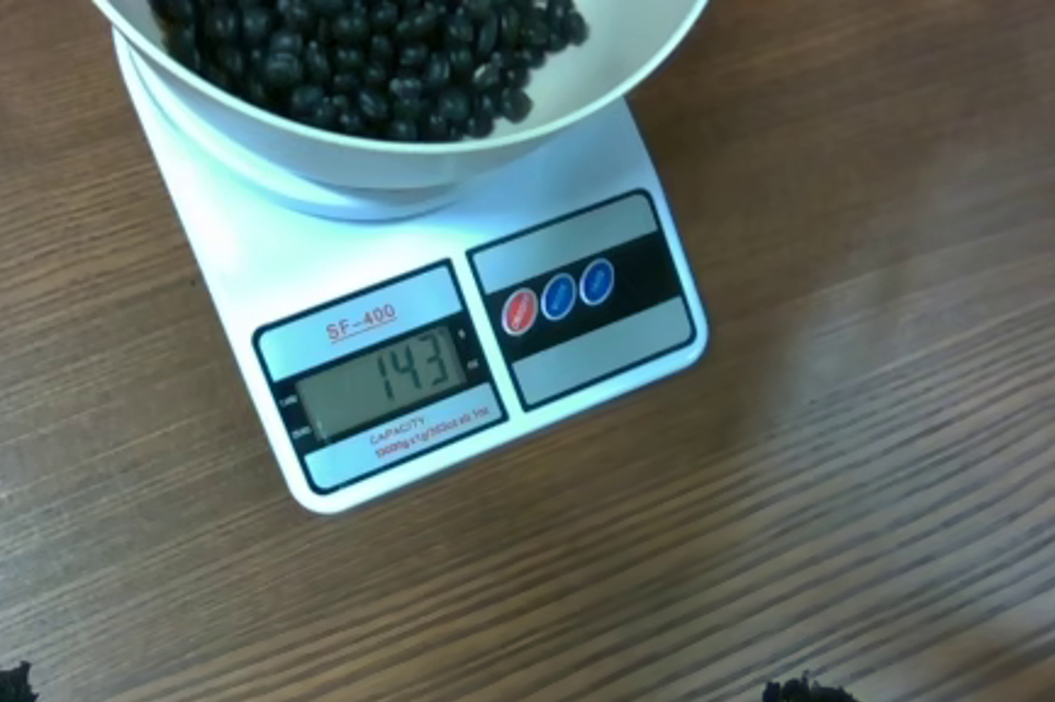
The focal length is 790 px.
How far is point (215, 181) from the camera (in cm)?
24.2
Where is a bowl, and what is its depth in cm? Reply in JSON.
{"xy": [366, 166], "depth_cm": 18.1}
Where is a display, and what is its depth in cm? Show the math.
Position in the image: (400, 374)
Edges: (307, 411), (454, 352)
Size in pixels = √((454 − 307)² + (411 − 352)²) = 158 px
Physical size ≈ 5.0 cm
Depth = focal length × physical size / size in pixels = 790 × 5.0 / 158 = 25.0 cm
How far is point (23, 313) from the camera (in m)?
0.253
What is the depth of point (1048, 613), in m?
0.303
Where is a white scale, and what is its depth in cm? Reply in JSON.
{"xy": [442, 327], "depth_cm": 25.3}
